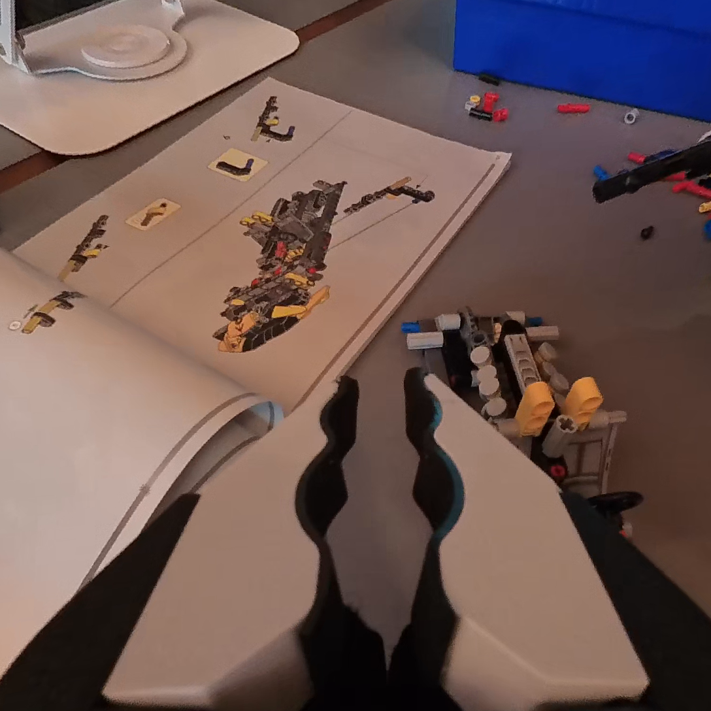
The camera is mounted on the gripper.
The surface at [684, 333] closer than 0.4 meters to the lens?
yes
Camera distance of the surface at [515, 85]?
0.438 meters
Please tell me whether the surface at [536, 451] or the surface at [175, 314] is farther from the camera.
the surface at [175, 314]
How far is the surface at [117, 610] from where the picture was taken?
0.071 meters
What's the depth to the surface at [197, 683]?
0.059 meters
how far away is the surface at [288, 344] from the camera in this shot
0.259 meters
